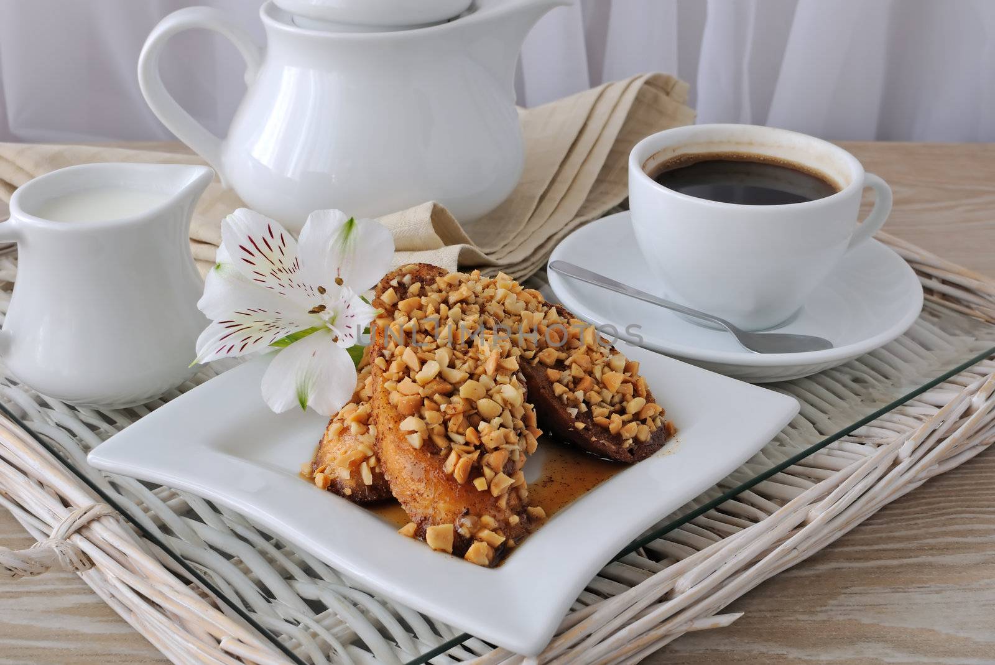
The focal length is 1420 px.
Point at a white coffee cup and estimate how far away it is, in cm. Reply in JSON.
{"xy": [749, 236], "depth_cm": 56.1}
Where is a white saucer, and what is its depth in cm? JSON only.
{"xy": [827, 313], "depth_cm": 60.6}
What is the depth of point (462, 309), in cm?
51.4
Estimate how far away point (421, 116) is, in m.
0.623
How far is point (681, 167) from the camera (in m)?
0.624
